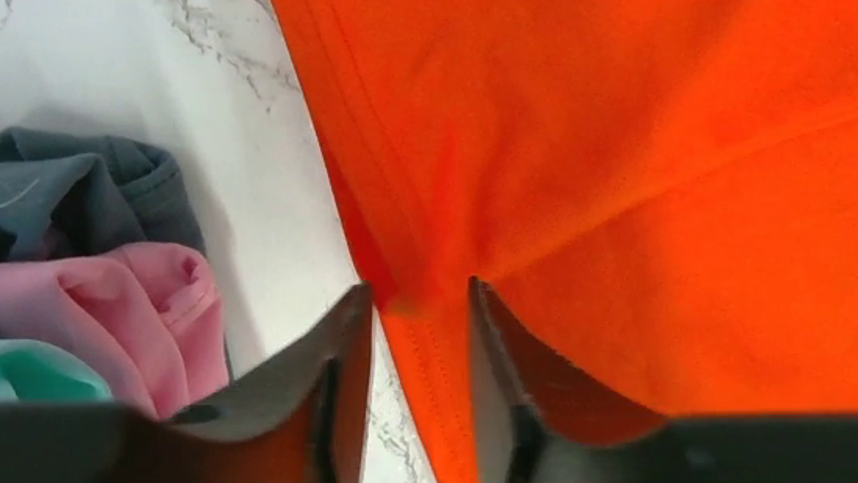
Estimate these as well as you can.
Moving forward 2 inches along where it's aimed, does the hand stay short of the orange cloth at (608, 72)? Reply YES or NO.
YES.

What's the lateral misalignment of the orange cloth at (608, 72) relative to the jaws? No need to be exact. Don't use digits.
Right: two inches.

